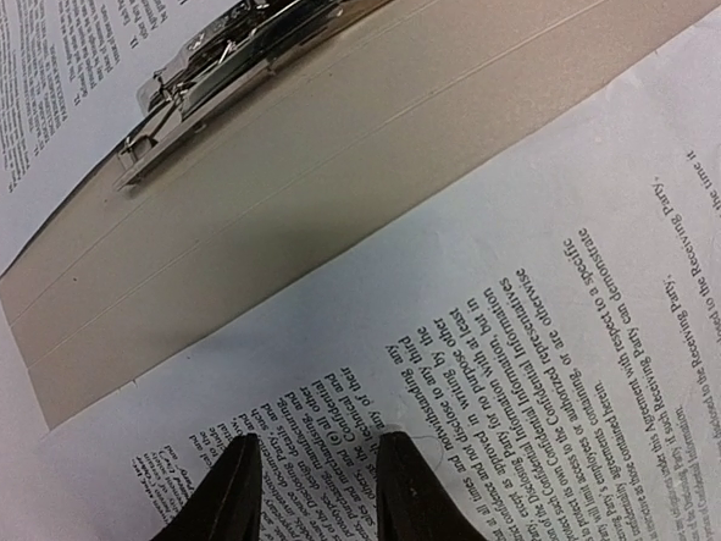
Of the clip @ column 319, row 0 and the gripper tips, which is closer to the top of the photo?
the clip @ column 319, row 0
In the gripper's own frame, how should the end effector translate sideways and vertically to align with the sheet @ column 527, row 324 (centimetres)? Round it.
right 5 cm, up 4 cm
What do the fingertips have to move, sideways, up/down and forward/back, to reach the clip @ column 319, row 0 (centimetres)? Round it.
right 0 cm, up 10 cm, forward 5 cm
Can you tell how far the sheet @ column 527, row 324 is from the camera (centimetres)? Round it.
8 cm
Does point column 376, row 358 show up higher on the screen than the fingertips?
yes
